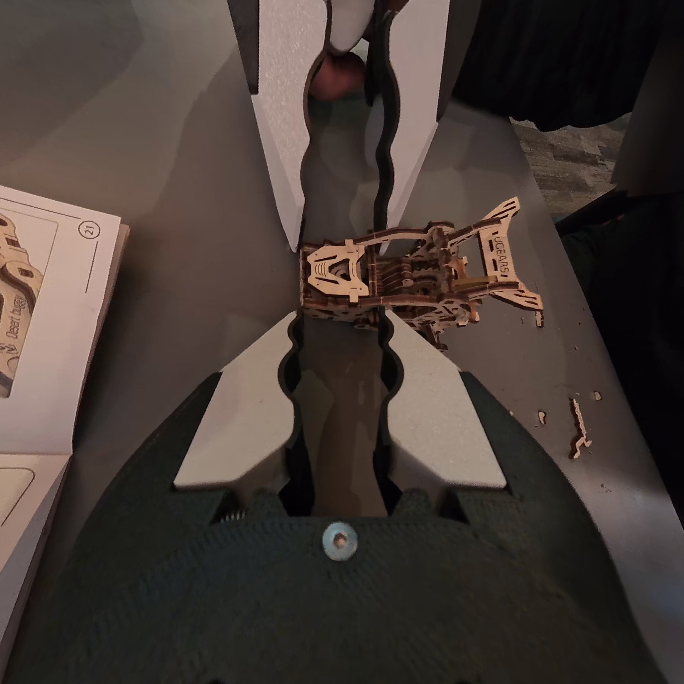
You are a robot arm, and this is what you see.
the wooden model located at x=403, y=274 distance from viewpoint: 14.8 cm.
the wooden model located at x=403, y=274–point x=0, y=647 distance: 19.1 cm.
viewer distance to point x=0, y=647: 8.3 cm.
point x=13, y=266 camera distance: 9.4 cm.
